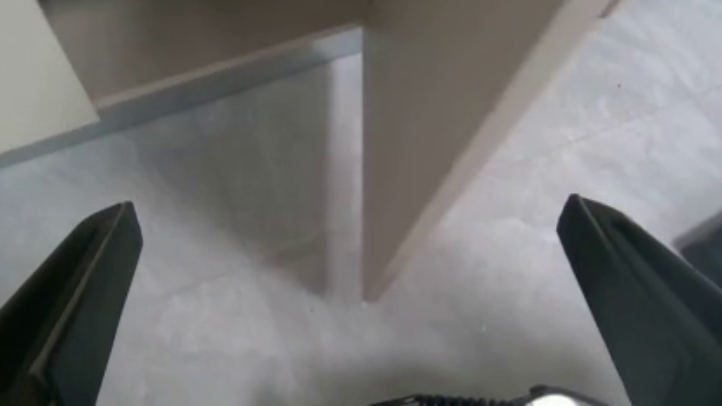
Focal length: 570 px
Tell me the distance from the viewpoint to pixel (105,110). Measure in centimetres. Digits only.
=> 73.9
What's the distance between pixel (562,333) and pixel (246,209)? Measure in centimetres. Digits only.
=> 48.3
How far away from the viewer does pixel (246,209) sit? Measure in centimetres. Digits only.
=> 84.0
